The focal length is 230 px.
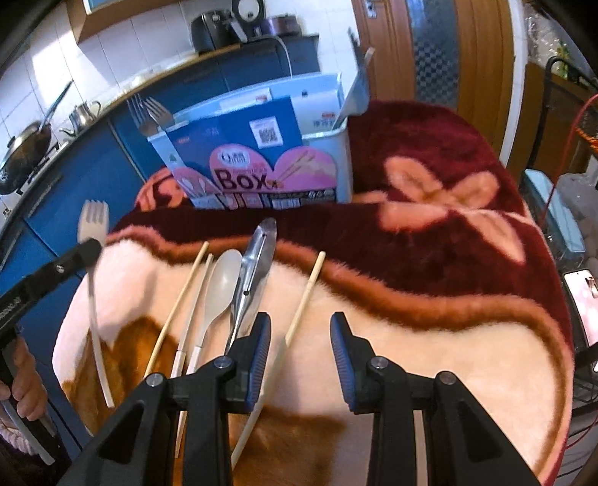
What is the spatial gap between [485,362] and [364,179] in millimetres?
208

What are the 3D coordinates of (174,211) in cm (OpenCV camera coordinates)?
(-15.6, -4.2, 26.3)

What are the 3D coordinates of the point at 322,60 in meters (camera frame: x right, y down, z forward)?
(0.145, -1.160, 1.132)

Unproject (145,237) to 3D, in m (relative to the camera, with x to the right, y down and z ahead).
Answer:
(-0.193, -0.011, 0.249)

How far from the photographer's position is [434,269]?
14.3 centimetres

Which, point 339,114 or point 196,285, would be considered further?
point 196,285

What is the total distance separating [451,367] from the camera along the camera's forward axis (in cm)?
10.0

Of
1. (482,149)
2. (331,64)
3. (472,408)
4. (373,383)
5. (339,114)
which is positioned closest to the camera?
(472,408)

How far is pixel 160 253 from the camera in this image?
0.719 feet

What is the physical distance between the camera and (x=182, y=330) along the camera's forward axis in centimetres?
15.2

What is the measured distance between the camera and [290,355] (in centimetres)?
12.9

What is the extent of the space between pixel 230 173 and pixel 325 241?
10.4 cm

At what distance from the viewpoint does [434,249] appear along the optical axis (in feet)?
0.50

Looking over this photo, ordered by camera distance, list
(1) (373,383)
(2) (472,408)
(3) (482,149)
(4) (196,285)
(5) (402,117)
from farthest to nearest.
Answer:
(5) (402,117) > (3) (482,149) > (4) (196,285) > (1) (373,383) > (2) (472,408)

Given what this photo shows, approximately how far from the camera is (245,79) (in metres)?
0.80

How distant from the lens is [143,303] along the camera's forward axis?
0.600 ft

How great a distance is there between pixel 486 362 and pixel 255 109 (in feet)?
0.74

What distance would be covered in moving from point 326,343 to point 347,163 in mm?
142

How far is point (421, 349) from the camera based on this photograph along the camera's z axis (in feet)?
0.37

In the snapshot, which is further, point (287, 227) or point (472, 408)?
point (287, 227)

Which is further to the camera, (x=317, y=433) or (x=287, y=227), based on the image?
(x=287, y=227)

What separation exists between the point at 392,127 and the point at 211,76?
75.3 centimetres

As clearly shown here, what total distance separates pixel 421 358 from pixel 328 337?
0.06 m
